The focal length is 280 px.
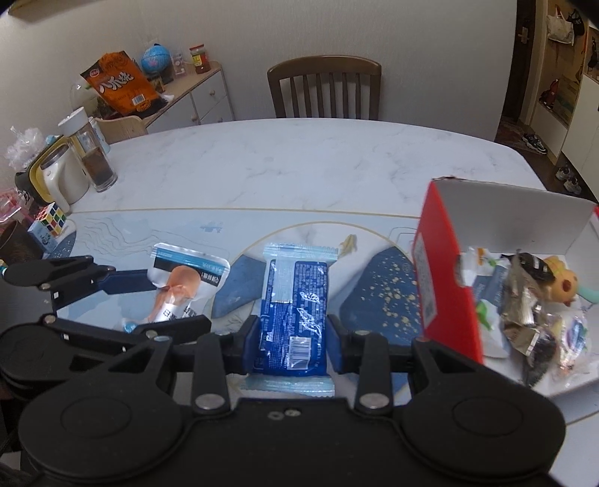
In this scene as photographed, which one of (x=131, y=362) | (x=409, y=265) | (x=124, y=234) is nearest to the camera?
(x=131, y=362)

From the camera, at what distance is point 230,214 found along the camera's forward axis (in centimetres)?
40.2

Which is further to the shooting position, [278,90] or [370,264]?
[278,90]

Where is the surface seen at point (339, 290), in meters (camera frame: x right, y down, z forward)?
(0.051, 0.038, 0.303)

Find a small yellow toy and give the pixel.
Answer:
[563, 281]

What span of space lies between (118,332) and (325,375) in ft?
0.368

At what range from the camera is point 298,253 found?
169 mm

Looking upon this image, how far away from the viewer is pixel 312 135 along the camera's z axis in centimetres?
51.8

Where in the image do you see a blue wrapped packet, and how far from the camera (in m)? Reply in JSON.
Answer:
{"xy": [293, 311], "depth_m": 0.149}

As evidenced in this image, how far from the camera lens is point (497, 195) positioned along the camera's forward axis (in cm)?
23.5

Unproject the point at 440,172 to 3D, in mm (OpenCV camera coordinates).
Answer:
(250, -141, 412)

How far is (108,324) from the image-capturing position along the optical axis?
30.6 centimetres

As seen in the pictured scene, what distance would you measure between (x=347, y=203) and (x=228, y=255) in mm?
179

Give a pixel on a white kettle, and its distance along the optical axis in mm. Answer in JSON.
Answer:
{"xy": [61, 176], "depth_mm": 448}

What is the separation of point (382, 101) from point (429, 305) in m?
1.085

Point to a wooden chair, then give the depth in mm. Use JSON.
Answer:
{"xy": [324, 65], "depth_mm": 901}

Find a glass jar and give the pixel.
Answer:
[91,154]

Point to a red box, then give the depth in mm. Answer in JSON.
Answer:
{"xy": [445, 285], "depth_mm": 207}

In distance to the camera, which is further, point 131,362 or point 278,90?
point 278,90

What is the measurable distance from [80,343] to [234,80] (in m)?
1.285

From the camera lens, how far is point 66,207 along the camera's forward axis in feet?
1.562

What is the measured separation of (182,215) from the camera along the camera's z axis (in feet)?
1.368

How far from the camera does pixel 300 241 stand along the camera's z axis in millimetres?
353
